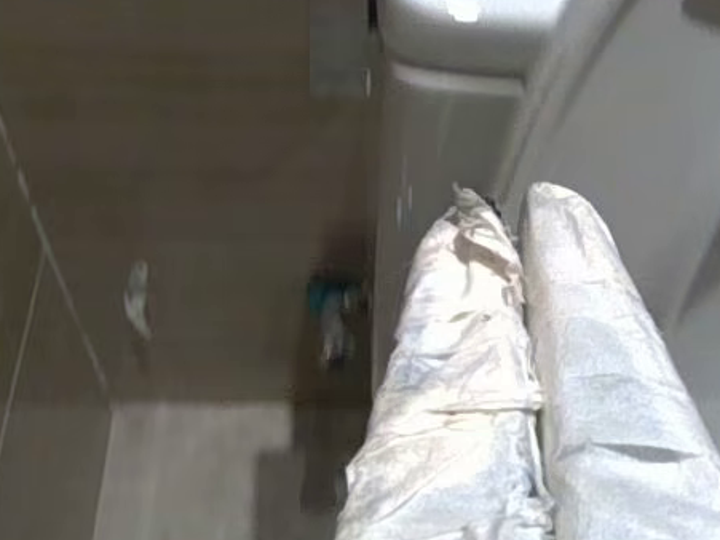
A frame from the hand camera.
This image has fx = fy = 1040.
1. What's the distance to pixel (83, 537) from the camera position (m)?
1.024 m
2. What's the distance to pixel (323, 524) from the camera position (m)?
1.048 m
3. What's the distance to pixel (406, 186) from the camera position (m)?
0.423 m
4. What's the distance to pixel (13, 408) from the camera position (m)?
0.830 m
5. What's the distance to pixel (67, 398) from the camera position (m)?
0.970 m
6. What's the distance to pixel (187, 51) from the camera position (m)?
0.731 m
